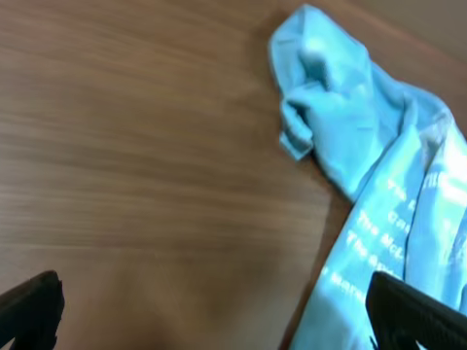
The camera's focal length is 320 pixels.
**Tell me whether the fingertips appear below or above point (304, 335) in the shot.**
In the shot, the fingertips are above point (304, 335).

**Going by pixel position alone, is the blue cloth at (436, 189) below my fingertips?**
No.

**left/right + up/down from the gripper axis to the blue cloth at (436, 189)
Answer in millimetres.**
Move the gripper 176 millimetres right and 48 millimetres down.

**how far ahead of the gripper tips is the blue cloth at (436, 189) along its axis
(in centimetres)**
Roughly 15.0 centimetres.

